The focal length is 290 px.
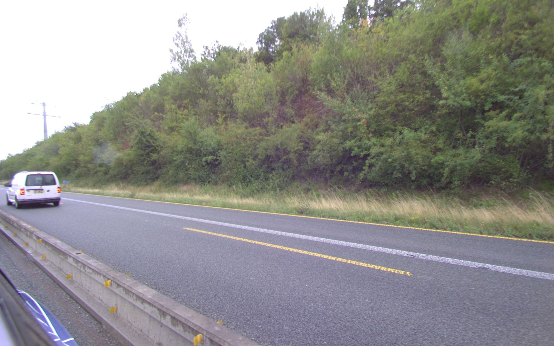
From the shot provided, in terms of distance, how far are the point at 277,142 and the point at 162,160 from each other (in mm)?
13160

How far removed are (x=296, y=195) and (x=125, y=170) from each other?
22.2m

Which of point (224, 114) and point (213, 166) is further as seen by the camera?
point (224, 114)

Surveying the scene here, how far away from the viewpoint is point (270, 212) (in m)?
11.5

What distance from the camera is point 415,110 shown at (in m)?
13.8

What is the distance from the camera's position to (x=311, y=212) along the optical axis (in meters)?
10.6

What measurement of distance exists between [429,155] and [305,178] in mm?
5909

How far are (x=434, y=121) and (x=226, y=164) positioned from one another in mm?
11879

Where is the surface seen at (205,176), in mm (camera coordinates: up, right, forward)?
(-277, -4843, 20552)

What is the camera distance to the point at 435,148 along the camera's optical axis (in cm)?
1043

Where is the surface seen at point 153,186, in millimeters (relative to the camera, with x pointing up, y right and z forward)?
(-1246, -10407, 25083)

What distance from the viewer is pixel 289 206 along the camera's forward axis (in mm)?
11751

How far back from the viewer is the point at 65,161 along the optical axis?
4169cm

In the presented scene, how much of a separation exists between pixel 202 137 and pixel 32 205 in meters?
11.2

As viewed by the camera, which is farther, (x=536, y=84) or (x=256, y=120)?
(x=256, y=120)

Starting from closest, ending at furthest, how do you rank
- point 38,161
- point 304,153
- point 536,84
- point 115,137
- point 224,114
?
point 536,84, point 304,153, point 224,114, point 115,137, point 38,161

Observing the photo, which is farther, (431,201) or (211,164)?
(211,164)

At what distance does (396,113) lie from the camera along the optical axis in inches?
610

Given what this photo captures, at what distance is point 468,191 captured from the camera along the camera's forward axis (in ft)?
33.5

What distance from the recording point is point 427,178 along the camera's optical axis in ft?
36.5

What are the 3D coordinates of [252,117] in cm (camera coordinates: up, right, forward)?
(404, -153, 2194)

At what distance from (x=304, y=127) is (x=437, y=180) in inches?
274

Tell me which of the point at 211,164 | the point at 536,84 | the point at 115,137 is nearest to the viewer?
the point at 536,84
